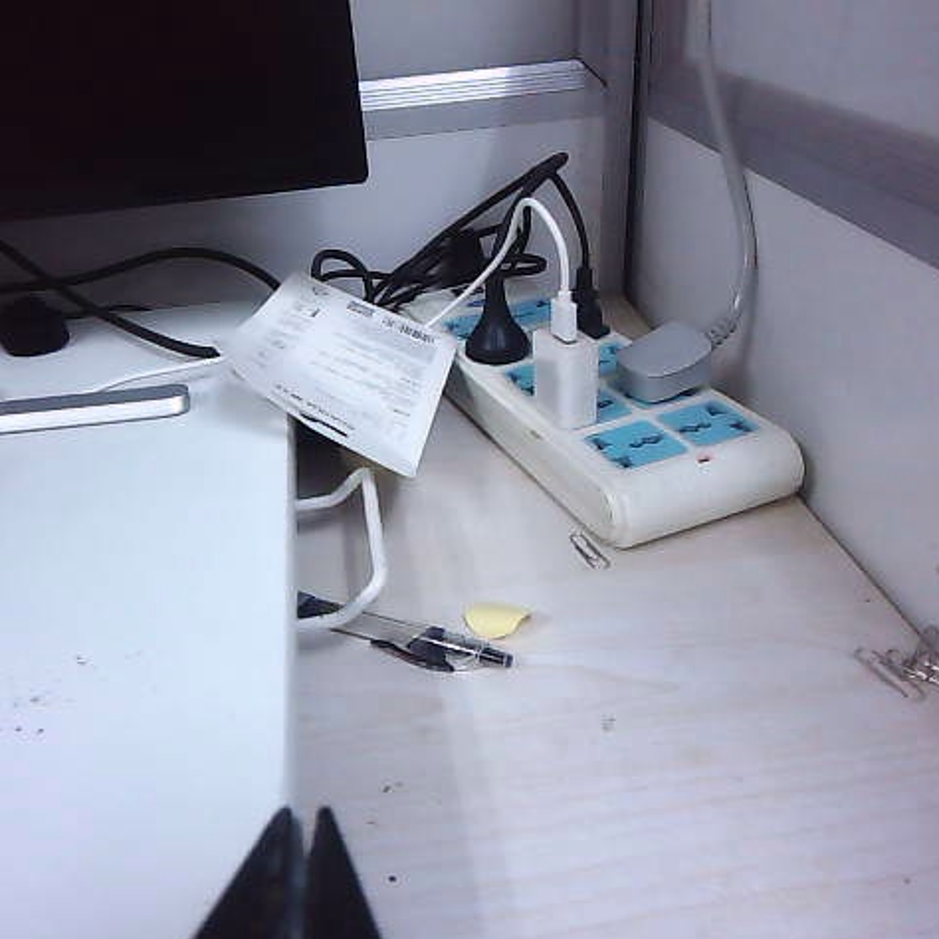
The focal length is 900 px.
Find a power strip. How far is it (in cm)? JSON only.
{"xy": [617, 407], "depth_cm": 45.2}
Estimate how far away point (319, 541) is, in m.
0.424
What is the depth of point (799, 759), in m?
0.301
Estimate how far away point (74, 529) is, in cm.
34.9
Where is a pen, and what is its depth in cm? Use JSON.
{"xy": [418, 642], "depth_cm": 36.0}
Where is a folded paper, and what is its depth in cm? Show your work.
Pixel: (337, 367)
Edges: (244, 322), (436, 411)
Apparent span = √((436 − 244)² + (411 − 322)²) = 212 px
Real span ≈ 10.7 cm
Depth = focal length × real span ÷ apparent span = 900 × 10.7 ÷ 212 = 45.4 cm
